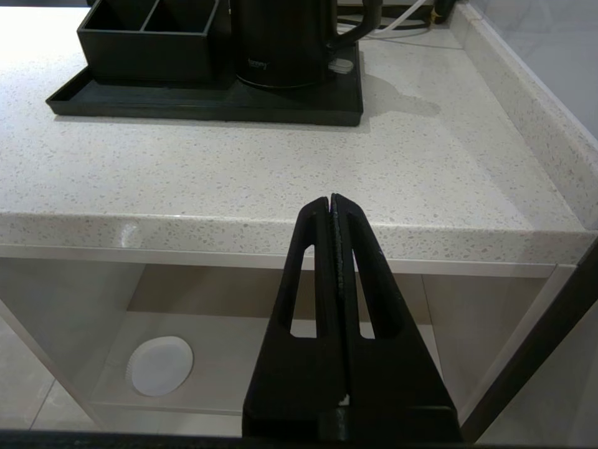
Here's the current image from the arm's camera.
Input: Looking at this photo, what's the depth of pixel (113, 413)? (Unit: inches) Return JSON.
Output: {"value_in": 24.6}
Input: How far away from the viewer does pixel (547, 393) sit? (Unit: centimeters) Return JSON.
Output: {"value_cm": 43.6}
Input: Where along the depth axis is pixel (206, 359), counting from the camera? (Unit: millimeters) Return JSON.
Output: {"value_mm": 660}
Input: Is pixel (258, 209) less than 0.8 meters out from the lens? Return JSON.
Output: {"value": true}
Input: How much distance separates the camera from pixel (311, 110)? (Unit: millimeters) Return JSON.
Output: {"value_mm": 429}
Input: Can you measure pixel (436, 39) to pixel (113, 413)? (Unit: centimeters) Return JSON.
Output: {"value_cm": 75.9}
